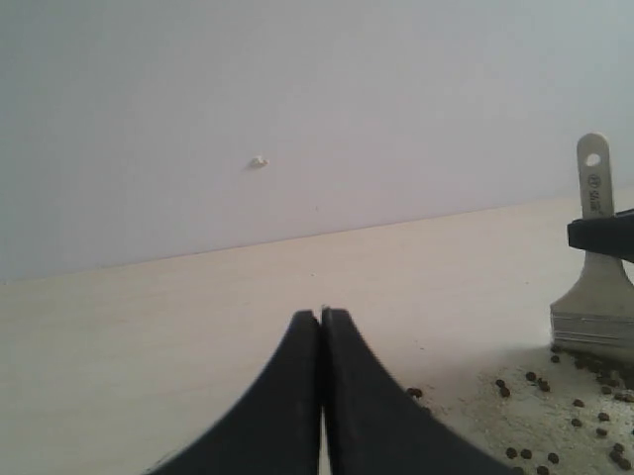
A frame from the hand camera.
Please give distance of the spot at (430, 303) from the spot at (495, 52).
Options: 0.402 meters | 0.626 meters | 0.976 meters
Answer: 0.402 meters
What's the depth to the spot at (138, 270)?
Options: 0.666 meters | 1.372 meters
Answer: 0.666 meters
Distance of the spot at (562, 135) from the lens?
Options: 0.506 meters | 0.823 meters | 0.311 meters | 1.337 meters
Answer: 0.823 meters
Can you tell how far the spot at (353, 402) is from the camera?
Options: 0.296 meters | 0.150 meters | 0.076 meters | 0.584 meters
Answer: 0.076 meters
What's the depth to the spot at (430, 303)?
Options: 0.322 meters | 0.561 meters
Answer: 0.561 meters
